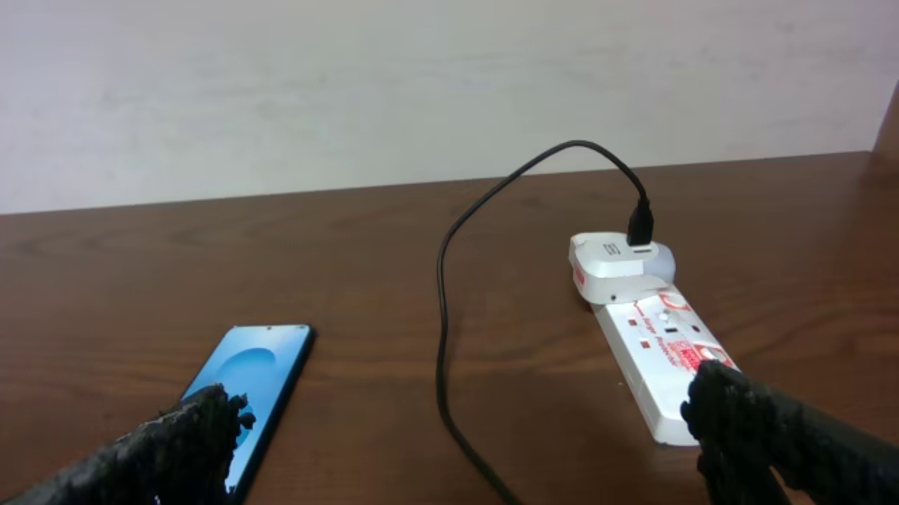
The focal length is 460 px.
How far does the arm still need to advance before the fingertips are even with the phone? Approx. 207mm.
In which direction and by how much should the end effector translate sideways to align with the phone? 141mm to the left, roughly.
